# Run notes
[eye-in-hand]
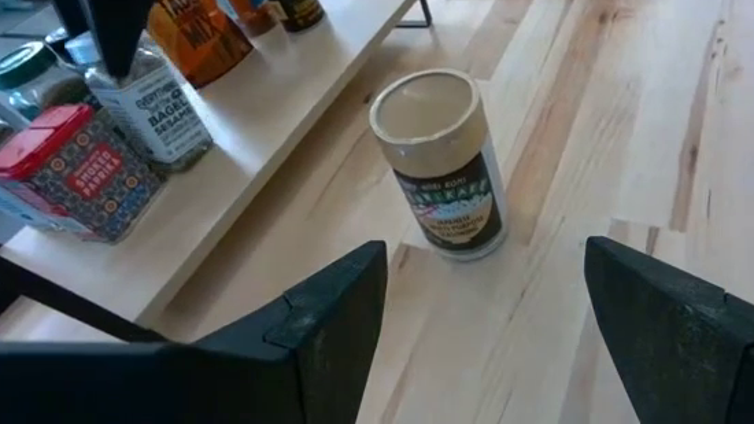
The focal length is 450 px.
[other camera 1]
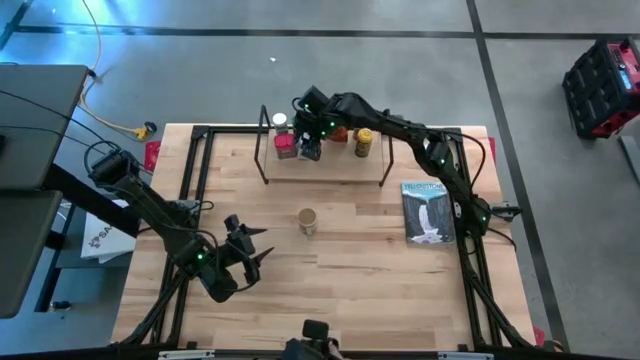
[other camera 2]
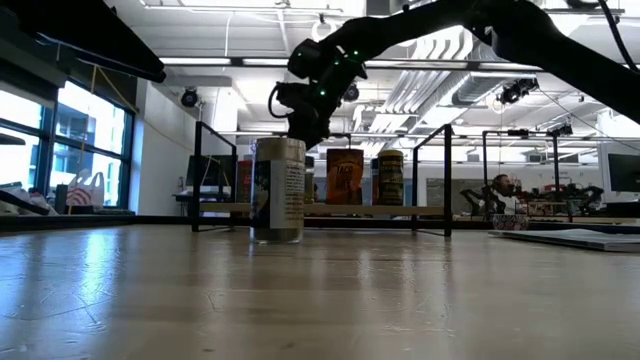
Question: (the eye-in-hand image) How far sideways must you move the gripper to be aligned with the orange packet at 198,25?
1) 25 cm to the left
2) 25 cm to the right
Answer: 1

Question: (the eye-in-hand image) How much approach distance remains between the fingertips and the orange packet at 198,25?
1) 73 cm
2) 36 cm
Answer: 2

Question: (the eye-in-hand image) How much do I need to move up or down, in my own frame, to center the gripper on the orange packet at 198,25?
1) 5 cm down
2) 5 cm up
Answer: 2

